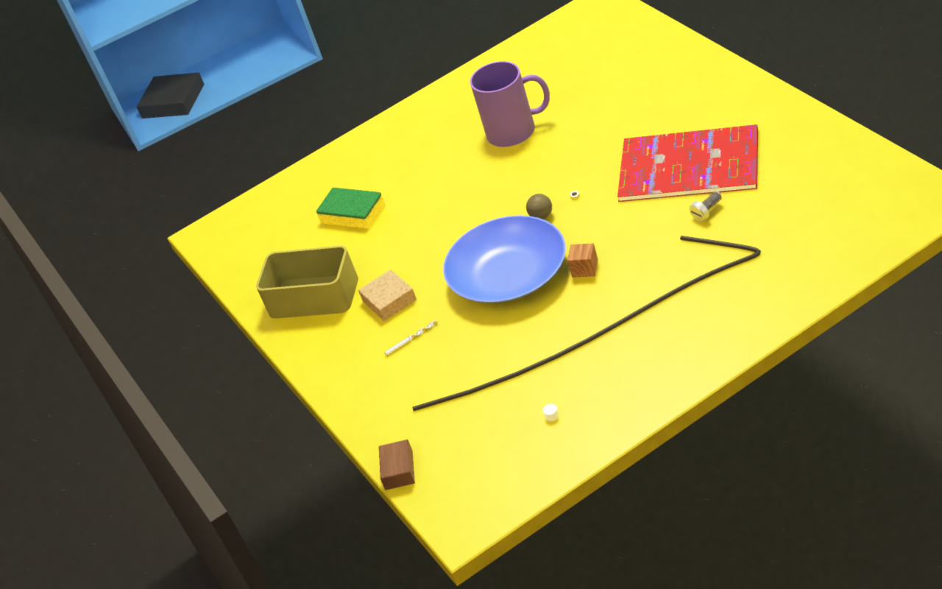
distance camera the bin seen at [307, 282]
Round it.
Approximately 2.3 m
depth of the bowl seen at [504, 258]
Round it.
Approximately 2.2 m
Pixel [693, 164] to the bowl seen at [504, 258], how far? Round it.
Approximately 0.3 m
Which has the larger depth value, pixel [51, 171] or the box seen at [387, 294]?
Pixel [51, 171]
